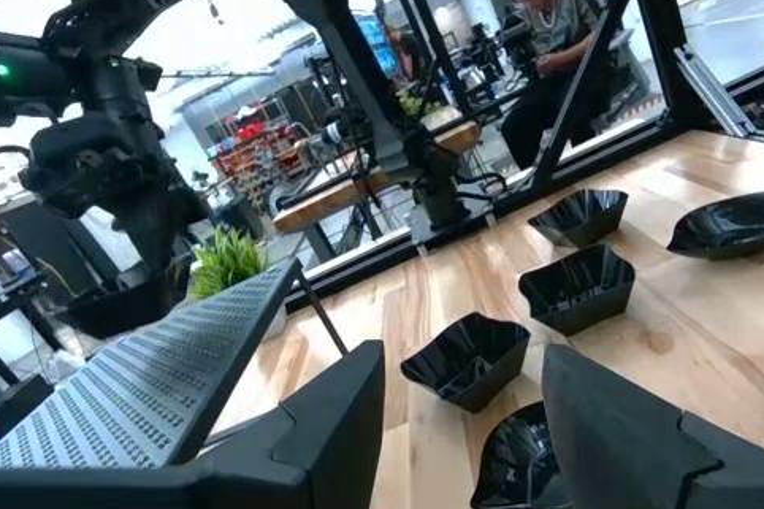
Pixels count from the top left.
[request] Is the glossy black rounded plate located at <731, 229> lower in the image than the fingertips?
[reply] no
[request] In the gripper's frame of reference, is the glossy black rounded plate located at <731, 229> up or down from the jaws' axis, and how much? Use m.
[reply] down 0.048 meters
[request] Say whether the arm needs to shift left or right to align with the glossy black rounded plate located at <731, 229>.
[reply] right
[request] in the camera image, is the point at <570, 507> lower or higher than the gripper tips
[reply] lower
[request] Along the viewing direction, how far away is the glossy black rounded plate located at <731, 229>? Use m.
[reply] 0.417 meters
